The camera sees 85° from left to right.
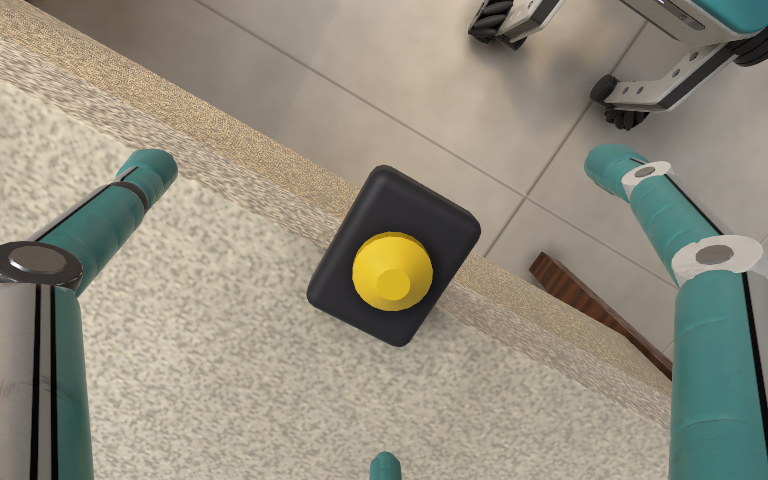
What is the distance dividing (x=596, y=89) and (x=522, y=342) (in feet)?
2.719

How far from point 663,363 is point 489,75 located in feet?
2.203

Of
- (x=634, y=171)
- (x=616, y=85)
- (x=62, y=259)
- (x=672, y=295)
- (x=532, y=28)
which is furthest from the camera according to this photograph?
(x=672, y=295)

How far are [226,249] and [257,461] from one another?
0.546ft

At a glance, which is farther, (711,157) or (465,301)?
(711,157)

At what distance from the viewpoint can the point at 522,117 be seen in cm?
99.0

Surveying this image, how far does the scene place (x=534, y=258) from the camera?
110.1cm

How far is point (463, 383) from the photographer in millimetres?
293

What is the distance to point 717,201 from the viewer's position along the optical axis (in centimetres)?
105.7

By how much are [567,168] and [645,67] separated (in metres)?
0.271

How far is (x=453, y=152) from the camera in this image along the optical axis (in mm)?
1013

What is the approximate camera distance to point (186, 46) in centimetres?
93.5

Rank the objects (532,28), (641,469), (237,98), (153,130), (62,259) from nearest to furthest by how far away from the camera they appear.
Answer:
(62,259), (153,130), (641,469), (532,28), (237,98)

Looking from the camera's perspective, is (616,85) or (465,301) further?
(616,85)

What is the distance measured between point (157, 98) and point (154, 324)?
1.024ft

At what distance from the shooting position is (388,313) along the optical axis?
0.225 m

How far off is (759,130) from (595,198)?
0.400 m

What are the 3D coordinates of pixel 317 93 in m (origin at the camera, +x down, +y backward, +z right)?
(-0.336, -0.969, -0.152)

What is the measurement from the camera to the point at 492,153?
1.015 m

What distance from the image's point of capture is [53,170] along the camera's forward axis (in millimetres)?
244

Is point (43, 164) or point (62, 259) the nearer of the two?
point (62, 259)

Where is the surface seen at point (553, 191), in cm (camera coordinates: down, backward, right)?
(-12.0, -104.6, 41.9)

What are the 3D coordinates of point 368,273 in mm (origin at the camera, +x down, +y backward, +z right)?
(16, -201, -7)
